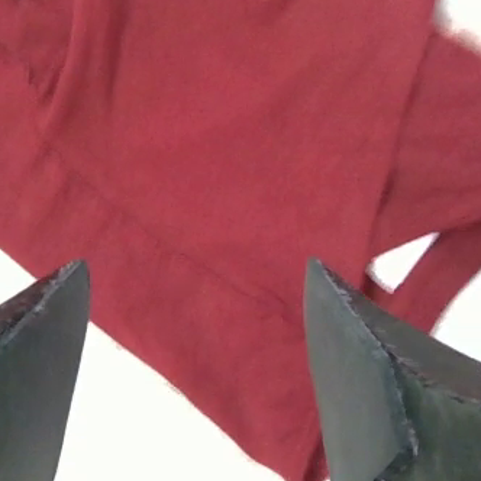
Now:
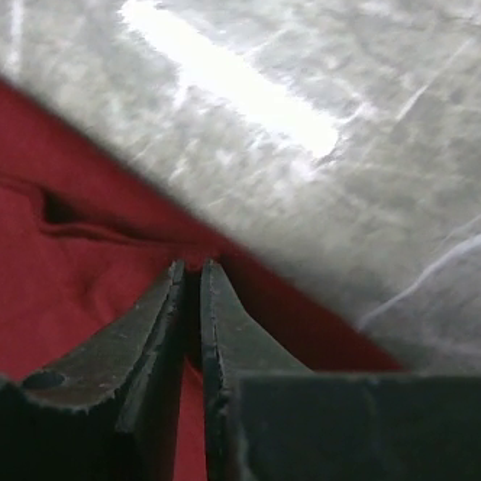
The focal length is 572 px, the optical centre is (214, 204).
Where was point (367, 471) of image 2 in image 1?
on the gripper
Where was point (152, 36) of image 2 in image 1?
out of view
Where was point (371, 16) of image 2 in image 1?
out of view
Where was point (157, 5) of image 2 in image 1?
out of view
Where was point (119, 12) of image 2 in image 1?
out of view
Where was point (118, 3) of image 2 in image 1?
out of view
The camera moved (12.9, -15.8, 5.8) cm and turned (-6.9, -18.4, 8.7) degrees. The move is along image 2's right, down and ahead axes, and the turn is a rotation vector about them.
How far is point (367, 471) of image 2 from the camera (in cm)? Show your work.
Same point in image 1: it moves with the camera, so can't triangulate
Depth by eye ≈ 3.0 cm
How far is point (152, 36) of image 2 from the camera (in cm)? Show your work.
Same point in image 1: out of view, so can't triangulate
Depth by eye ≈ 15.0 cm
